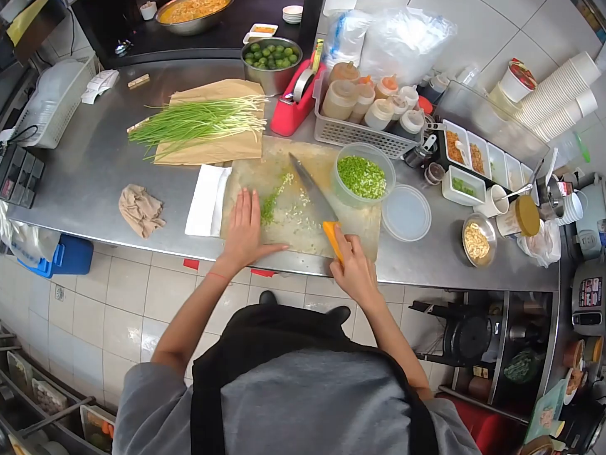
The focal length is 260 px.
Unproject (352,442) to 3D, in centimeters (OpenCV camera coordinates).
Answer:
(3.9, 16.9, 14.6)

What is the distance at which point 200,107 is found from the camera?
0.571 meters

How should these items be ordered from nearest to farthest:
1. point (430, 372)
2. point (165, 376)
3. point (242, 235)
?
point (165, 376)
point (242, 235)
point (430, 372)

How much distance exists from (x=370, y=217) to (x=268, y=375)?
1.433 ft

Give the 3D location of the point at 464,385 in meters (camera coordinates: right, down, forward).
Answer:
(1.071, 1.026, 1.197)

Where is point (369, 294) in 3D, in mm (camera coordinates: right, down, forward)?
(119, 117, 433)

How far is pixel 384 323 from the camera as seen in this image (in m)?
0.417

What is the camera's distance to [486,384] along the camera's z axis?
40.76 inches

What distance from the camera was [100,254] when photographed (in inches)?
49.62

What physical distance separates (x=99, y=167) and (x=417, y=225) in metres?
0.862

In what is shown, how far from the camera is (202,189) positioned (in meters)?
0.523

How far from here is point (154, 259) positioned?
1.311m

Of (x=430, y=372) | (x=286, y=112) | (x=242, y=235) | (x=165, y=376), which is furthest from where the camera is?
(x=430, y=372)

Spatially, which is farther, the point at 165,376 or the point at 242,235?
the point at 242,235

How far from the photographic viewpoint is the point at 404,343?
40.0 centimetres

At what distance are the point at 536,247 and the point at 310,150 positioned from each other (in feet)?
2.710

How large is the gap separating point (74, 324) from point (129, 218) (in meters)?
1.554

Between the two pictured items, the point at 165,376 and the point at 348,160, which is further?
the point at 348,160

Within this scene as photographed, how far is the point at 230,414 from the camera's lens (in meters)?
0.164

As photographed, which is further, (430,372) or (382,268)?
(430,372)

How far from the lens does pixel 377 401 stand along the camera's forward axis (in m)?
0.194

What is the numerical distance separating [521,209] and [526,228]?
0.191ft

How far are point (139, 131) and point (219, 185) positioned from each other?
33.0cm
